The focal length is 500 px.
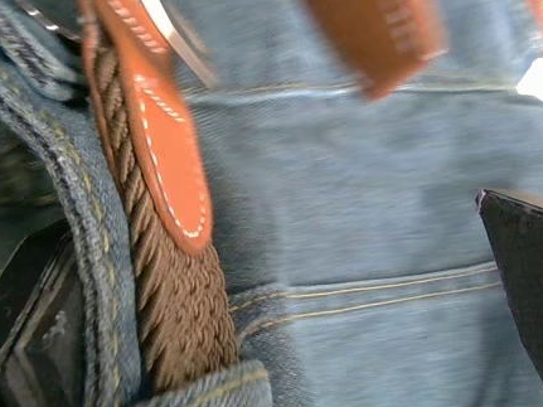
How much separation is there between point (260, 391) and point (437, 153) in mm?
158

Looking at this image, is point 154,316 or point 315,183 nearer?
point 154,316

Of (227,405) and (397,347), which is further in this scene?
(397,347)

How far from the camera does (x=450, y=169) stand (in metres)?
0.21

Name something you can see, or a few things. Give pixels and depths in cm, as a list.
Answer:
- denim shorts (393, 197): 19.0 cm

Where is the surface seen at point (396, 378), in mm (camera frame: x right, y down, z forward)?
(43, 60, 170)

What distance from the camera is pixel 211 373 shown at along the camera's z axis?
0.08m

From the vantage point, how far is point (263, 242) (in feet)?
0.49

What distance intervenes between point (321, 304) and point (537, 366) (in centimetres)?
7.9

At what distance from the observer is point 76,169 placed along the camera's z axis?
0.07m

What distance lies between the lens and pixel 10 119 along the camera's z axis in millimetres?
73

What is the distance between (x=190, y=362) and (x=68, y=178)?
3.3 cm

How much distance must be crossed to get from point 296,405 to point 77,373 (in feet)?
0.28

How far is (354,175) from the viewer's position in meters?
0.18

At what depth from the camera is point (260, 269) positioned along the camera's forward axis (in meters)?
0.14

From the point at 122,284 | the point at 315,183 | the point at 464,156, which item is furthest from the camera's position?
the point at 464,156

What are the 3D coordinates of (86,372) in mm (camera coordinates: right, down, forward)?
(-26, 24, 70)

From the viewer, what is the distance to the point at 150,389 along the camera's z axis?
0.229ft
